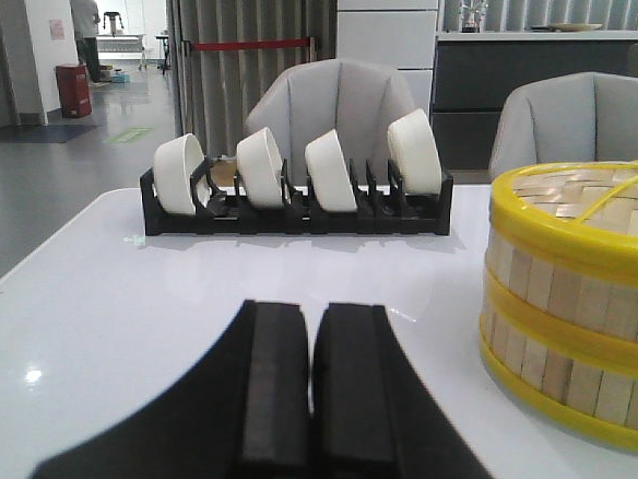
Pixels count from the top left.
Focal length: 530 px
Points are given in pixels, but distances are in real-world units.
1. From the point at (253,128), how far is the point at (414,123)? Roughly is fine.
around 87cm
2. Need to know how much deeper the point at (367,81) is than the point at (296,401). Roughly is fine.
around 143cm
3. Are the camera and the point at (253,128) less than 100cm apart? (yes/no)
no
